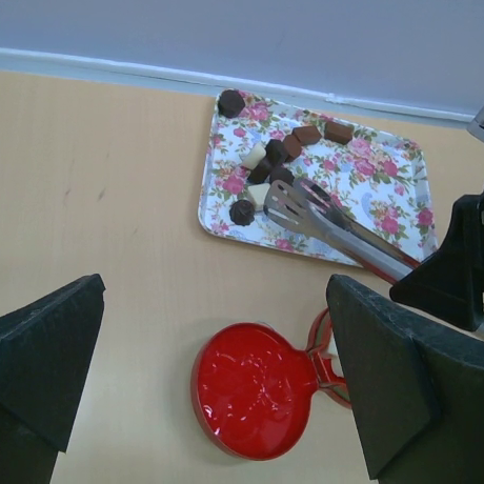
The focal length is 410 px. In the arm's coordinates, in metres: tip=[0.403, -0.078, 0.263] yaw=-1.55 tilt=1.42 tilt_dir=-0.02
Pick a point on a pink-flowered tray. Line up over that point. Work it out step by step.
Pink-flowered tray: pixel (374, 176)
Spot straight below the gripper: (153, 392)
Gap right in the image ≈ 0.260 m
Gap up in the image ≈ 0.273 m
Image right, in the arm's axes = (cos(yaw), sin(yaw)) = (cos(-1.55), sin(-1.55)) = (0.021, -1.000)
Image up, in the arm's axes = (-sin(yaw), cos(yaw)) = (1.000, 0.021)
Move = gap right × image right + gap up × image up = 0.260 × (0.021, -1.000) + 0.273 × (1.000, 0.021) = (0.278, -0.254) m
Goal = tip + move = (0.403, -0.078) + (0.278, -0.254) = (0.681, -0.332) m
Distance to move = √(0.278² + (-0.254)²) = 0.377 m
Lined up before the move (within 0.02 m)? 0.377 ≥ 0.02, so no
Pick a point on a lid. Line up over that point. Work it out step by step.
Lid: pixel (253, 383)
Spot straight below the gripper: (153, 392)
Gap right in the image ≈ 0.083 m
Gap up in the image ≈ 0.006 m
Image right, in the arm's axes = (cos(yaw), sin(yaw)) = (cos(-1.55), sin(-1.55)) = (0.021, -1.000)
Image up, in the arm's axes = (-sin(yaw), cos(yaw)) = (1.000, 0.021)
Move = gap right × image right + gap up × image up = 0.083 × (0.021, -1.000) + 0.006 × (1.000, 0.021) = (0.008, -0.083) m
Goal = tip + move = (0.403, -0.078) + (0.008, -0.083) = (0.411, -0.161) m
Distance to move = √(0.008² + (-0.083)²) = 0.083 m
Lined up before the move (within 0.02 m)? 0.083 ≥ 0.02, so no
